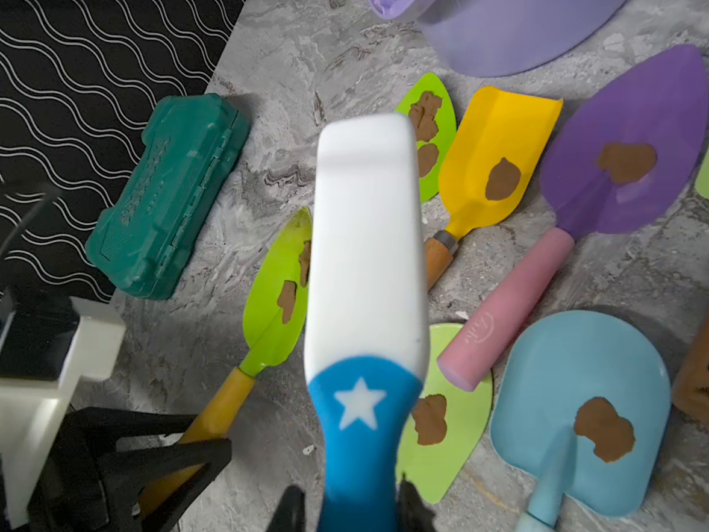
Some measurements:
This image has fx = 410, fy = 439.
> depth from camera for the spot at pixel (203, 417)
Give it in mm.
255 millimetres
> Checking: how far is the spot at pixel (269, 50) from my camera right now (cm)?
56 centimetres
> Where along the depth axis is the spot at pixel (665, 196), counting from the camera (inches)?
9 inches
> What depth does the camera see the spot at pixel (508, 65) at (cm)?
30 centimetres
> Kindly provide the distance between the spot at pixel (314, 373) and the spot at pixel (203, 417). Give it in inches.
7 inches
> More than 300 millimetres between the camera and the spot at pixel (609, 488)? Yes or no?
no
